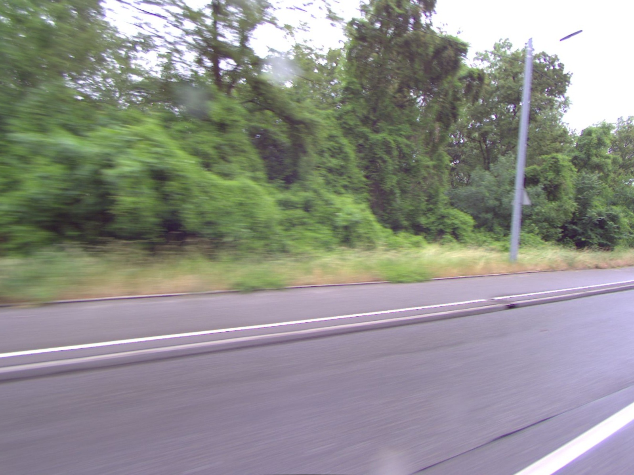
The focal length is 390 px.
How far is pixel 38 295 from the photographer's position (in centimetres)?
626

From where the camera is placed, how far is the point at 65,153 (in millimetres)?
8202

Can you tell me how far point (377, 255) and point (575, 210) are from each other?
887 inches

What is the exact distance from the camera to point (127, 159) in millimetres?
8005

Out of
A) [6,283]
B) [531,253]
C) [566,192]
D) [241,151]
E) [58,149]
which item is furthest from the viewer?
[566,192]

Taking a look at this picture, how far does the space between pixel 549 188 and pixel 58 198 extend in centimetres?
2848

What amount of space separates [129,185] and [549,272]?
14508mm

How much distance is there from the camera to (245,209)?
34.9 feet

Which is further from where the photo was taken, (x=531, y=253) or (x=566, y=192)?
(x=566, y=192)

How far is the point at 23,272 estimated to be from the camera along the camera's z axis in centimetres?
683

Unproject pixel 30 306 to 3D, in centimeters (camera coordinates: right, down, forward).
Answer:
(-454, 105, 608)

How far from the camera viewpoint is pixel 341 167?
2002cm

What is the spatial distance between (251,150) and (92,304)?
9.84 m

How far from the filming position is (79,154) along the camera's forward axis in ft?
27.8

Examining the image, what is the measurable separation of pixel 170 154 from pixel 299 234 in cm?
462

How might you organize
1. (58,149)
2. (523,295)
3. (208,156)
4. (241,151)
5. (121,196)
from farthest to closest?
(241,151) → (208,156) → (523,295) → (58,149) → (121,196)

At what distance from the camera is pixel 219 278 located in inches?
328

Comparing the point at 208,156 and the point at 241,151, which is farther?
the point at 241,151

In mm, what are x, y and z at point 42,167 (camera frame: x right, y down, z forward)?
(-6467, -1581, 9098)

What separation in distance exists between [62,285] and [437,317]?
680 centimetres

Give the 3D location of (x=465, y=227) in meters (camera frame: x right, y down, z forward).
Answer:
(8.70, -0.57, 23.04)

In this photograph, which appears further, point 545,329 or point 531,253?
point 531,253

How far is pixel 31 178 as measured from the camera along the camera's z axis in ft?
28.7
